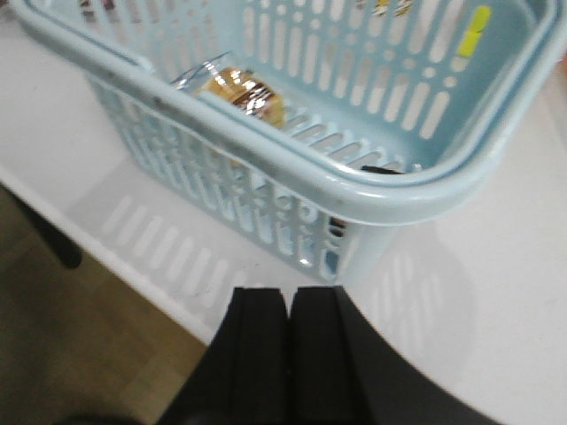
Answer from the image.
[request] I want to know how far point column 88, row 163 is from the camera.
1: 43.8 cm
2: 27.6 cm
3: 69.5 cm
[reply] 1
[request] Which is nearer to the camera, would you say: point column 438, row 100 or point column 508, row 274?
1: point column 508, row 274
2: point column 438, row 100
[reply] 1
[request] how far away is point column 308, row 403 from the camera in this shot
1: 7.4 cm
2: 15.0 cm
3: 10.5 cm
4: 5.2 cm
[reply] 1
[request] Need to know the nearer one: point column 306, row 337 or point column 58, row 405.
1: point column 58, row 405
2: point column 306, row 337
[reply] 2
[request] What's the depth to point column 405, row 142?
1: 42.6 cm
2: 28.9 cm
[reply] 1
